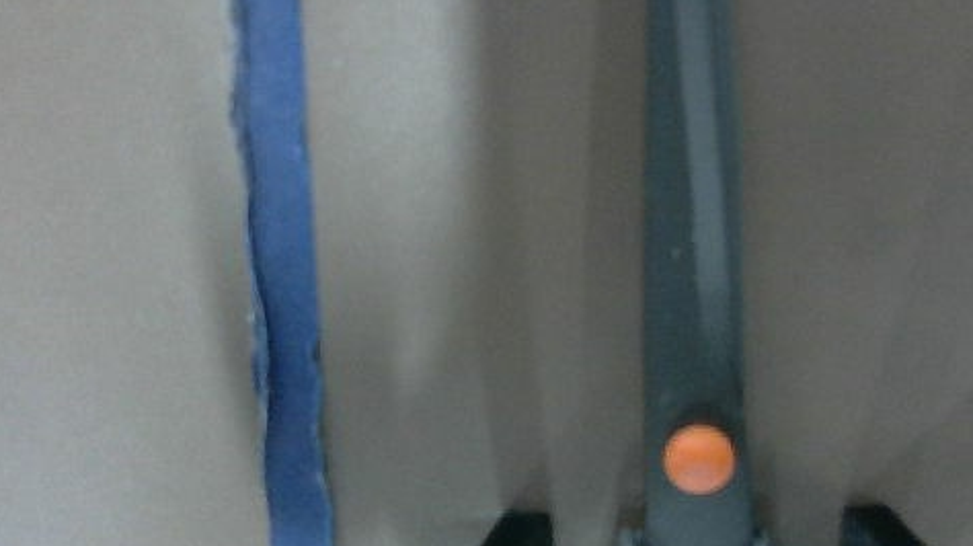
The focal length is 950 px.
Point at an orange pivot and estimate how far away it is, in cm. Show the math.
Location: (701, 450)
Edge pixels: (664, 458), (735, 458)
Size in pixels = 735 - 664 = 71 px
Real size ~ 1.0 cm
Depth = focal length * real size / size in pixels = 950 * 1.0 / 71 = 13.4 cm
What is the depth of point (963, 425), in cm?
14.2
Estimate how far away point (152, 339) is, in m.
0.132
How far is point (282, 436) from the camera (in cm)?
13.8
